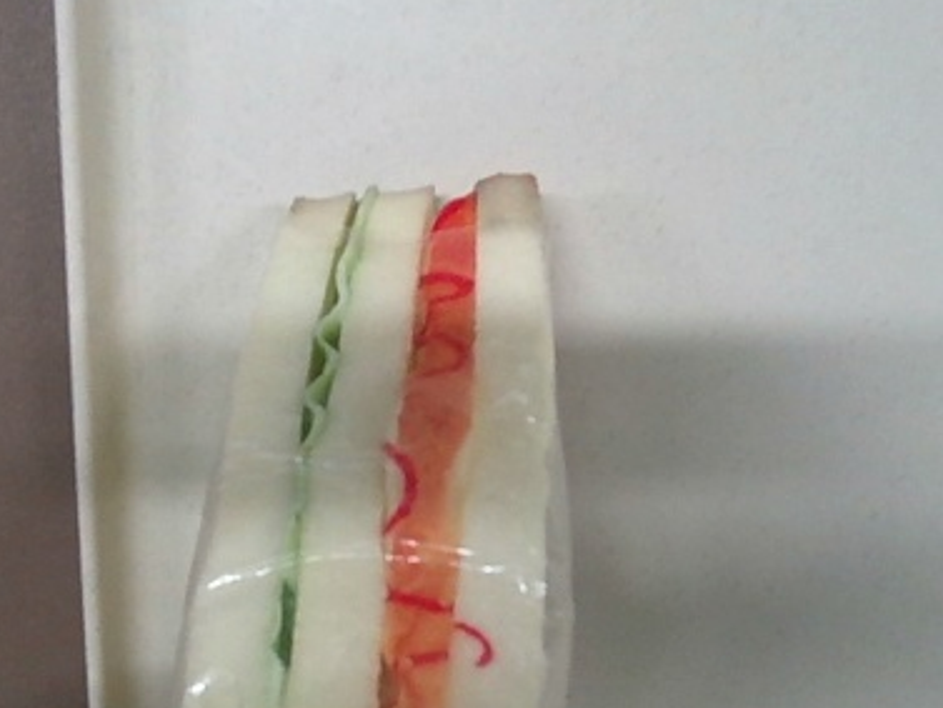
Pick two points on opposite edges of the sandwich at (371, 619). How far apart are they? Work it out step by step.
Real span: about 5.0 cm
Opposite edges: (189, 595), (566, 646)
Span in the image = sqrt((566 - 189)^2 + (646 - 595)^2) = 380 px
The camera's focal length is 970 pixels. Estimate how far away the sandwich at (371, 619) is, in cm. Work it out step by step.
Depth = focal length * real span / span in the image = 970 * 5.0 / 380 = 12.8 cm
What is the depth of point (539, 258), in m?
0.155
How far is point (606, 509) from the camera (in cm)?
20.1
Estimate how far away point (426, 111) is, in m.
0.180
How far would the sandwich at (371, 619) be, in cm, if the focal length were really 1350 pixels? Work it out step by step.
Depth = focal length * real span / span in the image = 1350 * 5.0 / 380 = 17.8 cm
